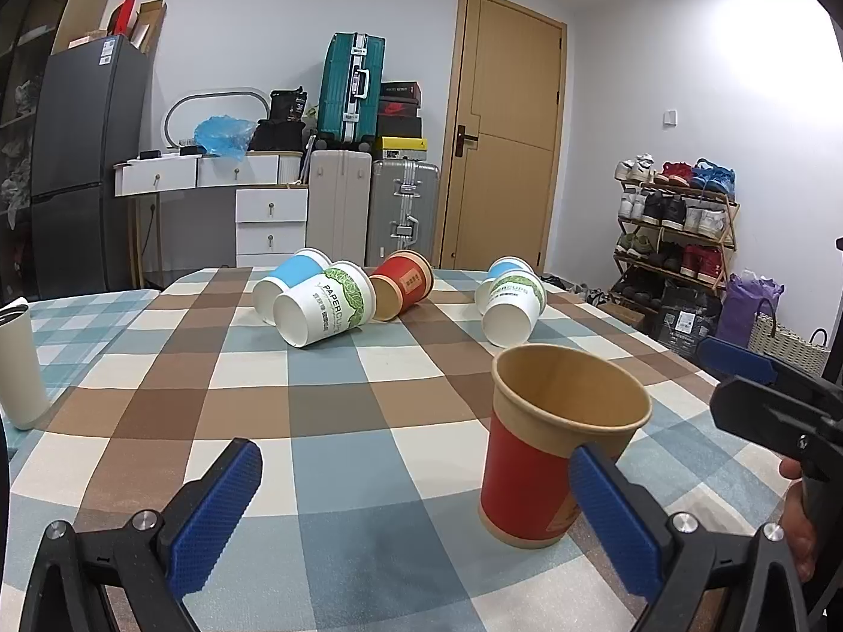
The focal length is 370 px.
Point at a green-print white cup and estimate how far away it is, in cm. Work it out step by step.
Position in the image: (335, 301)
Edge pixels: (274, 322), (371, 285)
Apparent span = sqrt((371 - 274)^2 + (322 - 285)^2) = 104 px
Physical span ≈ 10.4 cm
Depth = focal length * physical span / apparent span = 370 * 10.4 / 104 = 37.0 cm
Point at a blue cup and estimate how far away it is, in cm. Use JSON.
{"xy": [305, 263], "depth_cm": 40.3}
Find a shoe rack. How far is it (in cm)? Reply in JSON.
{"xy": [724, 241], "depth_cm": 121.0}
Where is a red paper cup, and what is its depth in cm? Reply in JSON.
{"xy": [558, 398], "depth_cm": 18.4}
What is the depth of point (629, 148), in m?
2.06
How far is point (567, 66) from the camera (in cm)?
240.6
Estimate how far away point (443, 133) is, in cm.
228.4
